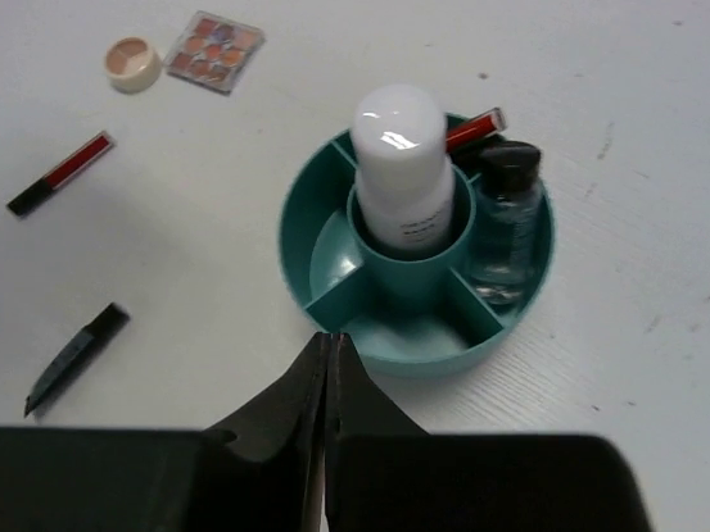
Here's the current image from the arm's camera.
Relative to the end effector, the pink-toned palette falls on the left.
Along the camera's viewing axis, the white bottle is 19.6 centimeters out.
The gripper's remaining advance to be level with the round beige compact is 35.8 centimeters.
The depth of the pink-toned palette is 44.8 centimeters.
